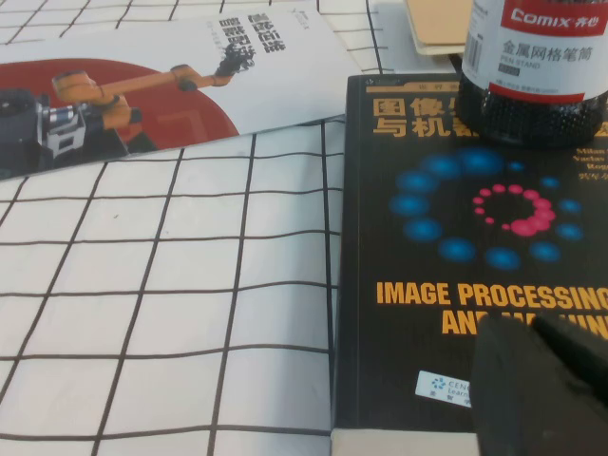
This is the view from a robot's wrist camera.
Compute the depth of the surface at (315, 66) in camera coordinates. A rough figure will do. 48 centimetres
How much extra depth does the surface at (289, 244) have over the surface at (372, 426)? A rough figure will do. 12 centimetres
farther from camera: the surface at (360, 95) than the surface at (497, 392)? Yes
